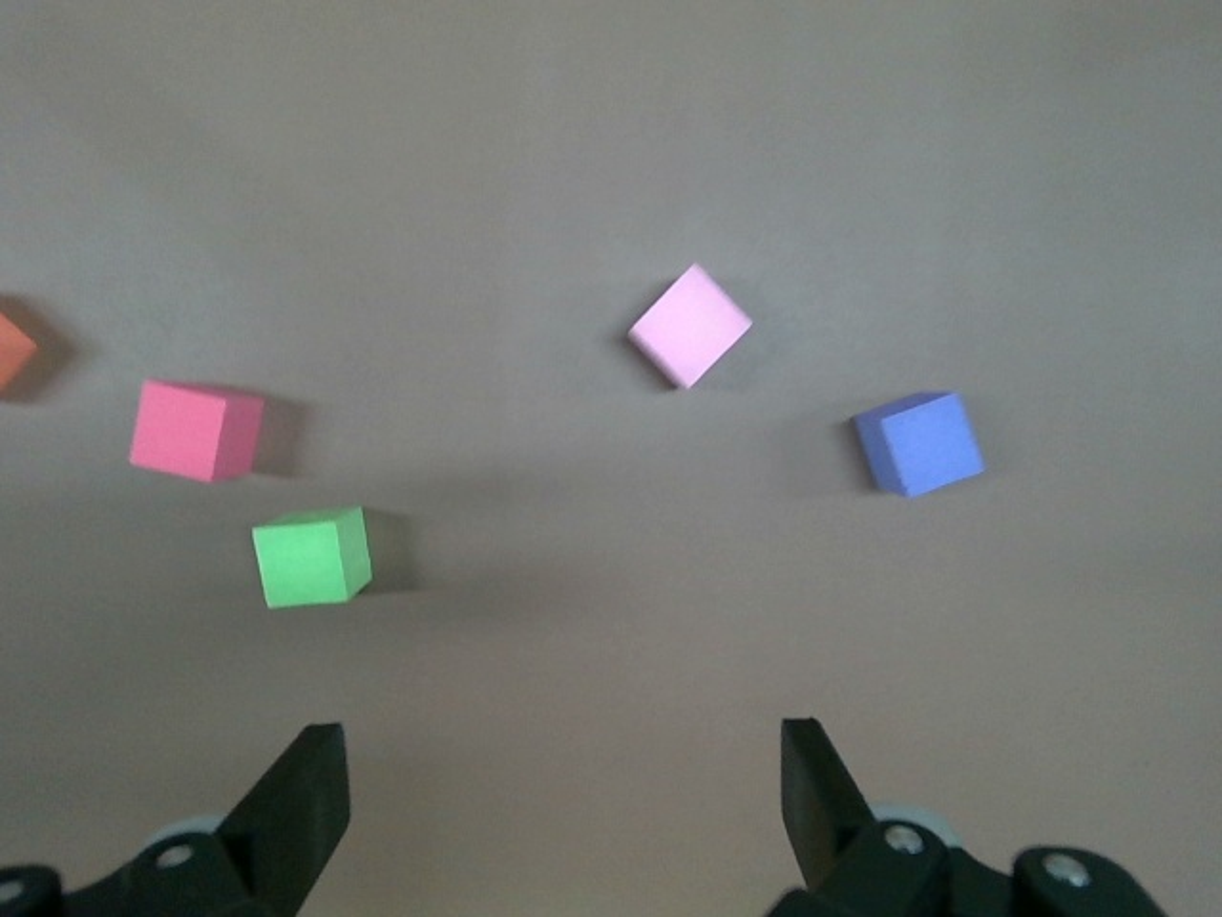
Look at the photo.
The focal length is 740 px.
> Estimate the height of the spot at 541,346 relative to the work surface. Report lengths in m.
Its height is 0.000 metres.
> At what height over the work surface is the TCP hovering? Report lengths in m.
I'd estimate 0.419 metres.
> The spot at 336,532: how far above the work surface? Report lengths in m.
It's 0.064 metres up.
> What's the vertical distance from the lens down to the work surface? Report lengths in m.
It's 0.575 metres up.
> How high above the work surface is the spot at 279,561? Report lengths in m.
It's 0.060 metres up.
